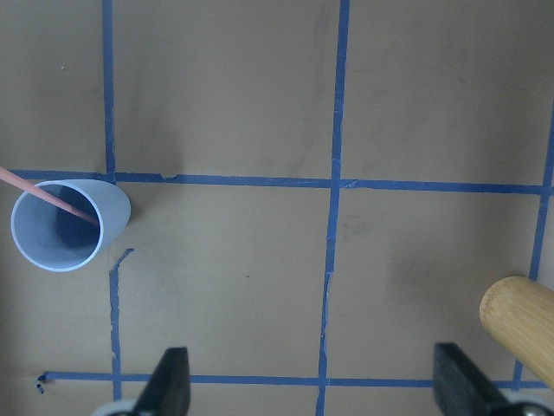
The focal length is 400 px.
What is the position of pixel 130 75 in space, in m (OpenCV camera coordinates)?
(-0.154, -0.137, 0.418)

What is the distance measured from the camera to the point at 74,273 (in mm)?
454

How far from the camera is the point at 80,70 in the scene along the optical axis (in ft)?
1.367

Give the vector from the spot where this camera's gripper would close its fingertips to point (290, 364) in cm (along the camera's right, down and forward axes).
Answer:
(0.2, 12.7, 31.5)

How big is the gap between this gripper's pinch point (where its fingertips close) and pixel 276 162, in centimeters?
29.6

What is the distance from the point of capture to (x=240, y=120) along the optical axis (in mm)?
427

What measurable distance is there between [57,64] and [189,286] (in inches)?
10.74

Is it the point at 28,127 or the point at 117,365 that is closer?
the point at 28,127

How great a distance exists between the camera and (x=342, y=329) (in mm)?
469

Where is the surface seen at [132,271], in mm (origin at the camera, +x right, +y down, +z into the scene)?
(-165, 72, 454)

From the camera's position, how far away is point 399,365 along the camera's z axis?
0.478 metres

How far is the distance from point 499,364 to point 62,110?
0.573 m

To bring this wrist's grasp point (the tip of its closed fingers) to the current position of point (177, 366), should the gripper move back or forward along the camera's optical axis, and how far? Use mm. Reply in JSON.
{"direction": "back", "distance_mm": 30}

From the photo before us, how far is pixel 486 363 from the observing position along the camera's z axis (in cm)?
47.9

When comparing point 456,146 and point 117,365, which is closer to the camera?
point 456,146

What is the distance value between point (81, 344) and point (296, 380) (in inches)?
10.03

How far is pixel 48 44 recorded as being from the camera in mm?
412

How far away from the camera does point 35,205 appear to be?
36.0 cm

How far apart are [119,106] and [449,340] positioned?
1.492 ft

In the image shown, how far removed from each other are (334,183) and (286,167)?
56mm

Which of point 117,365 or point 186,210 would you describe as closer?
point 186,210

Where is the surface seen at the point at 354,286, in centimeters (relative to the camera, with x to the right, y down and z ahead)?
(8.6, 9.0, 46.0)

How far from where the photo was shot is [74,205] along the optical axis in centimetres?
41.6

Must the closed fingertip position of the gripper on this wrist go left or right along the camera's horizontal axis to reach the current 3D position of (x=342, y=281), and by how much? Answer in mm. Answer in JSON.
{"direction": "right", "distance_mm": 61}

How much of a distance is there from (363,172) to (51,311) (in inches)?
15.23
